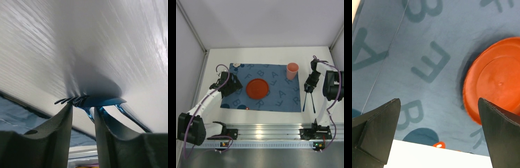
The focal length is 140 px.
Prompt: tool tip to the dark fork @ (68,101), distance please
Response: around 0.7 inches

